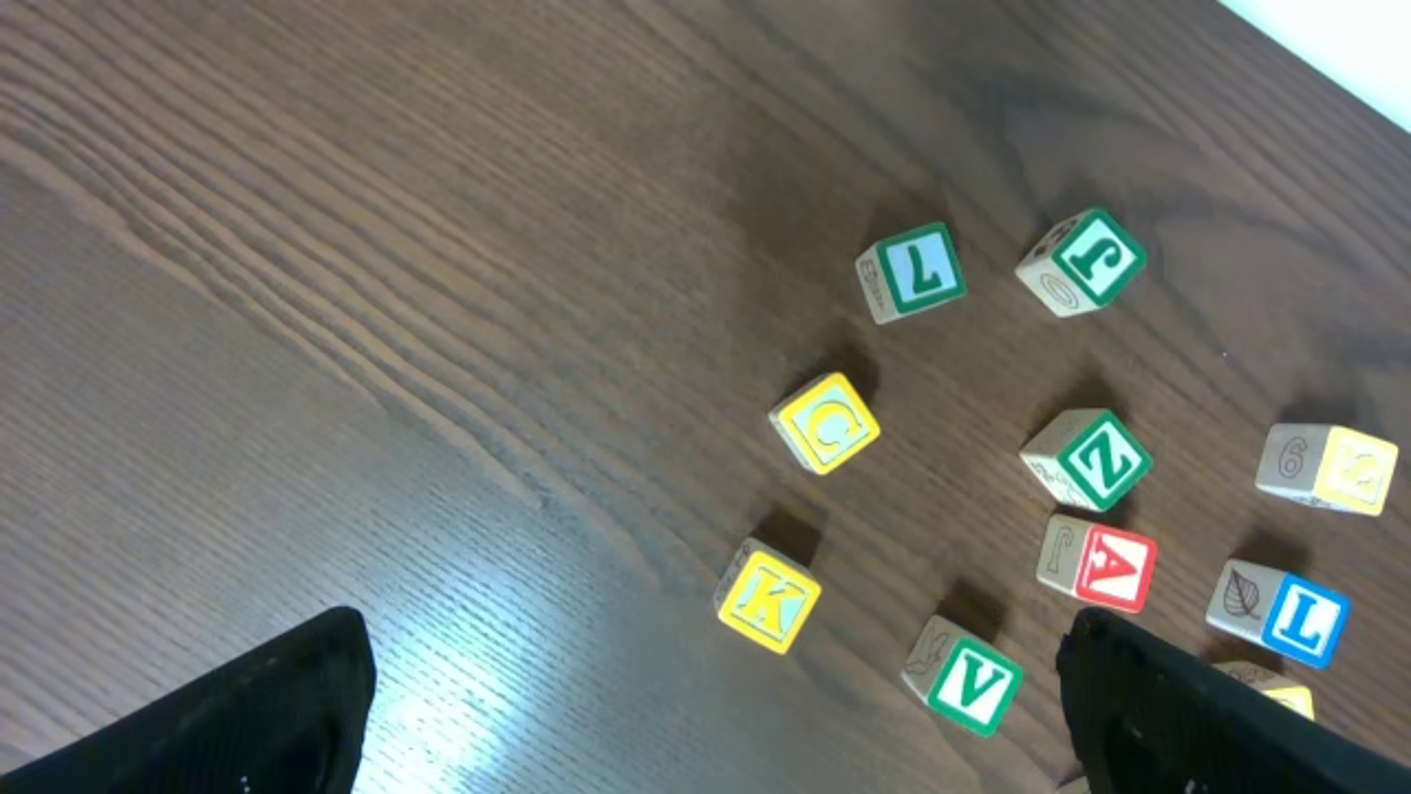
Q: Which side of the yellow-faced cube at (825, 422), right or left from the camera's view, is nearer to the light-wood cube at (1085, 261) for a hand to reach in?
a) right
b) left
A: a
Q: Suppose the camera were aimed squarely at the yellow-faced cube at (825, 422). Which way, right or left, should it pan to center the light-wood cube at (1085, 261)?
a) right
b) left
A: a
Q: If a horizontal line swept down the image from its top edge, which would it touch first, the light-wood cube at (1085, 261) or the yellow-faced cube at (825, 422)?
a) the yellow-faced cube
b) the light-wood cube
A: b
